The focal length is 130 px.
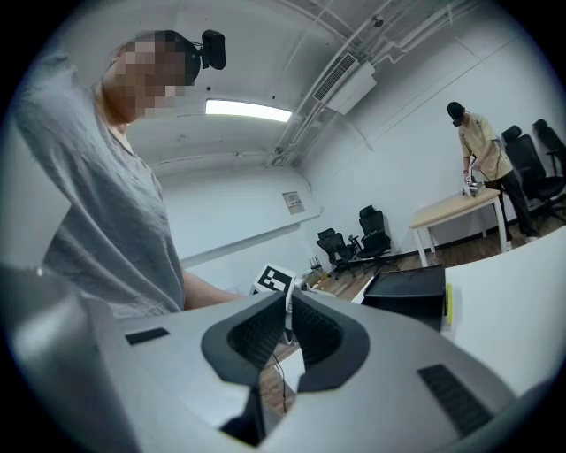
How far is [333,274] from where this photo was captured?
2780 millimetres

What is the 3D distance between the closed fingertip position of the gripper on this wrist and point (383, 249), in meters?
2.302

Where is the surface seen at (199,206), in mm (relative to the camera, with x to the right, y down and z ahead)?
(-1515, -349, 2073)

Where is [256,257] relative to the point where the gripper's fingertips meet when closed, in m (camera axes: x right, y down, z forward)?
(-0.527, 0.519, 2.252)

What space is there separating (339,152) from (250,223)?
89.30 inches

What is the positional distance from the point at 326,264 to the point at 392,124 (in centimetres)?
305.2

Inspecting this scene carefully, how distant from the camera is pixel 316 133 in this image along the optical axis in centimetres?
258.7

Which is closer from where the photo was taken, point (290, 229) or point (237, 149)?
point (237, 149)

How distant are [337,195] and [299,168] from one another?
4.332 feet

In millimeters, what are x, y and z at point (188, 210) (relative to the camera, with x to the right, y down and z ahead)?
(-1664, -281, 1973)

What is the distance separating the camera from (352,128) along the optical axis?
2.007m

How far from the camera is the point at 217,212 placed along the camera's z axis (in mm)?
2203

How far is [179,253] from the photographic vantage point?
174.9 centimetres

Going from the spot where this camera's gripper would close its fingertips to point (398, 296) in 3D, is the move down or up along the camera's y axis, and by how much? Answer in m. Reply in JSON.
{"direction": "down", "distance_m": 0.142}

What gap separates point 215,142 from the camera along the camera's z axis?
1.993 metres

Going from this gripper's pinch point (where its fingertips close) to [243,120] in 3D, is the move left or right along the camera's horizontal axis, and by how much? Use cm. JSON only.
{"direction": "left", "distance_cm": 71.5}

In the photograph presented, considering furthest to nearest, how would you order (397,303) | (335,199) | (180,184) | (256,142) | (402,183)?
1. (335,199)
2. (256,142)
3. (180,184)
4. (402,183)
5. (397,303)

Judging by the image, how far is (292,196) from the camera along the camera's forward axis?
9.979 feet

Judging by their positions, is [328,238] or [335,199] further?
[335,199]

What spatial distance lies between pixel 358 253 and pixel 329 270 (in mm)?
1026

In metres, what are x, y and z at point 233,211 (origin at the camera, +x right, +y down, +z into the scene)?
(-0.972, -0.268, 2.329)

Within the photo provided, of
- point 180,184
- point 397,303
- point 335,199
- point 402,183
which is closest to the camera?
point 397,303

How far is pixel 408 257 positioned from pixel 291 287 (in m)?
2.717

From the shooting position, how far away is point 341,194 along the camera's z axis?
8.759 feet

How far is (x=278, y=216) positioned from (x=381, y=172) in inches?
83.01

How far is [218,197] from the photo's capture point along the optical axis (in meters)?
2.269

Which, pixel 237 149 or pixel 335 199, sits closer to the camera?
pixel 237 149
